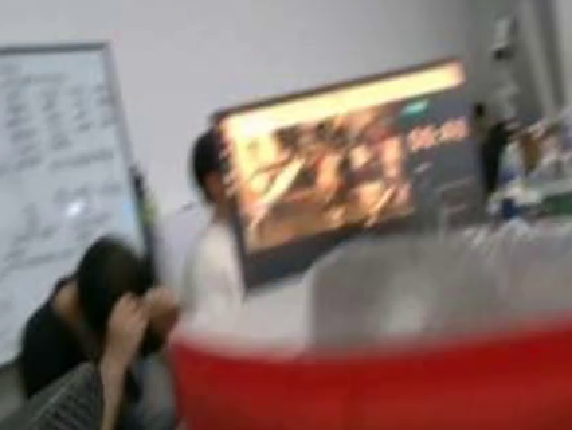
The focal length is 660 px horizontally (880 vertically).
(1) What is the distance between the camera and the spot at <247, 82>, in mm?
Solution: 3799 millimetres
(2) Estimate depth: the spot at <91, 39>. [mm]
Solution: 3060 millimetres
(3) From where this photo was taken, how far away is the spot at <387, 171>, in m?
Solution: 1.584 metres
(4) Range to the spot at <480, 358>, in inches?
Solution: 7.9 inches
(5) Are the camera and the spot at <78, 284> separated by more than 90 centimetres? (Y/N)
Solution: Y
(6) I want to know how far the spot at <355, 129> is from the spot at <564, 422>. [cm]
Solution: 138.7 centimetres
